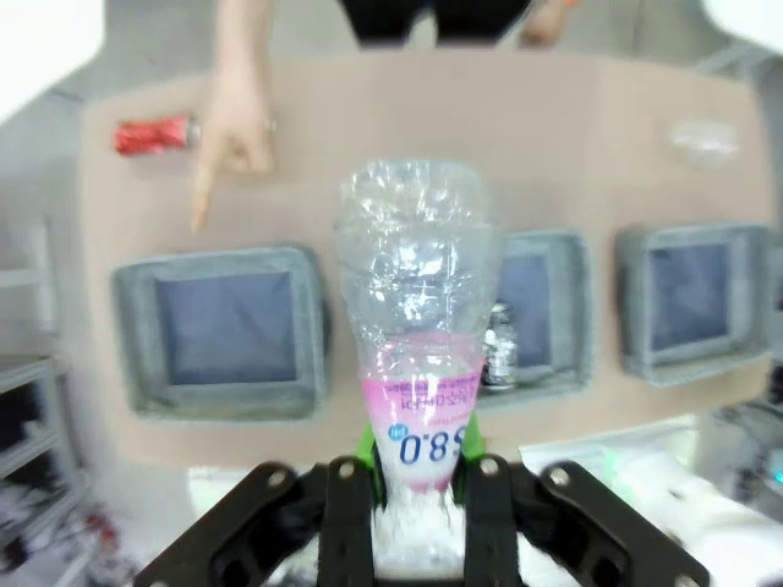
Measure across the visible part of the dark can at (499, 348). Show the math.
Real span ≈ 11.2 cm
Opposite edges: (498, 389), (502, 304)
Apparent span = √((502 - 498)² + (389 - 304)²) = 85 px
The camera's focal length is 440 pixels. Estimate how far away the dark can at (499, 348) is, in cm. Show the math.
Distance from the camera = focal length × real span / apparent span = 440 × 11.2 / 85 = 58.0 cm
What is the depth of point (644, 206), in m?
0.602
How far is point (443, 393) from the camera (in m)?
0.105
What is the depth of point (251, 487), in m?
0.096
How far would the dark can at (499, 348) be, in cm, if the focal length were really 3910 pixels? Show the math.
Distance from the camera = focal length × real span / apparent span = 3910 × 11.2 / 85 = 515.2 cm
